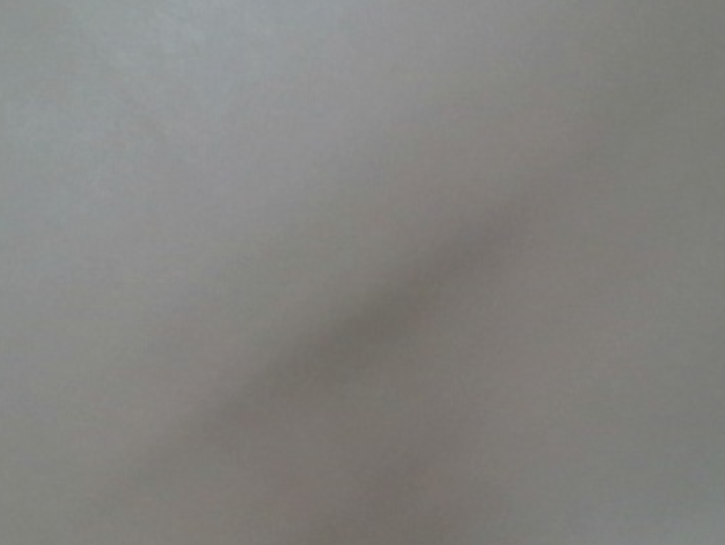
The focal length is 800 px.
Checking: how far is the surface at (80, 56) from my camera right now (mm)? Leave out the unit.
443
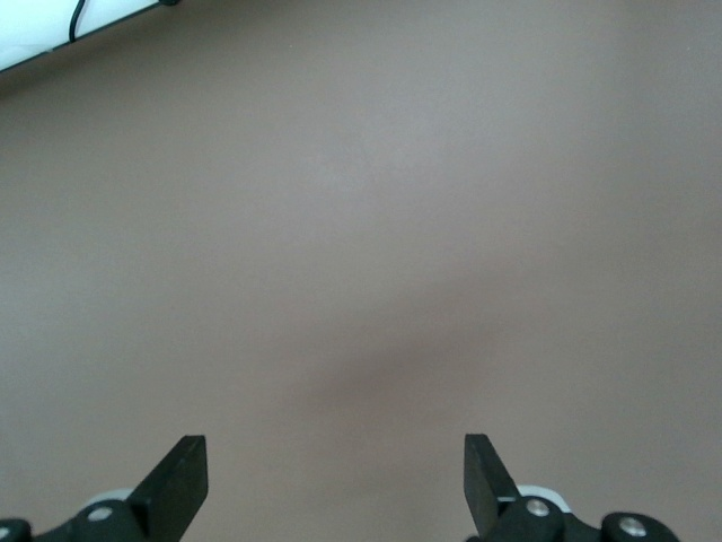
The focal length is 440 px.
Checking: how far is the surface at (421, 208) from my camera right now (mm)? Leave out the unit.
564
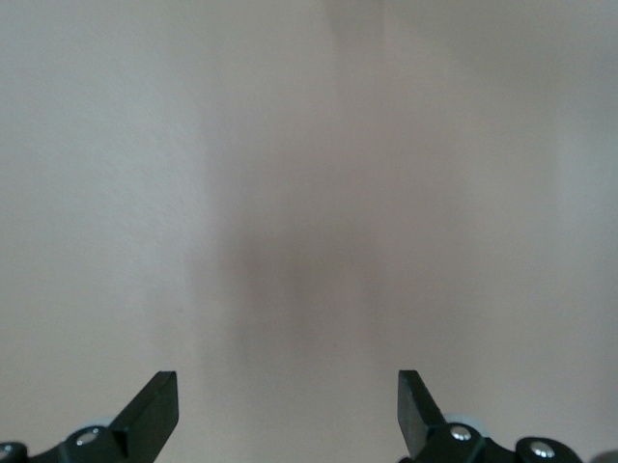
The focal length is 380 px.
Checking: how far is the surface at (384, 127) from my camera right now (mm)? Leave out the unit.
319
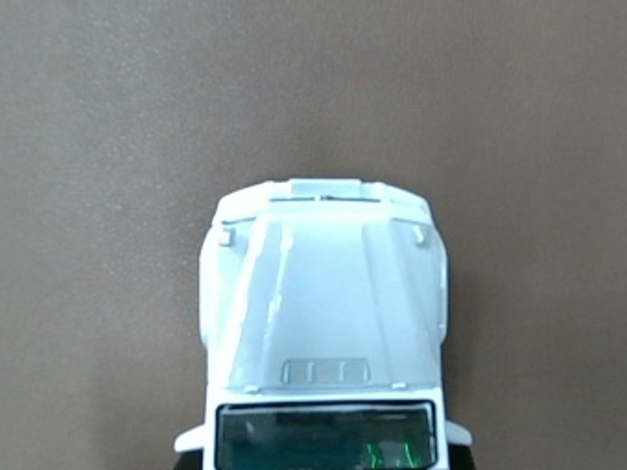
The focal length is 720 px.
Checking: how far is the surface at (572, 177) from my camera right now (mm)? Leave out the unit.
164
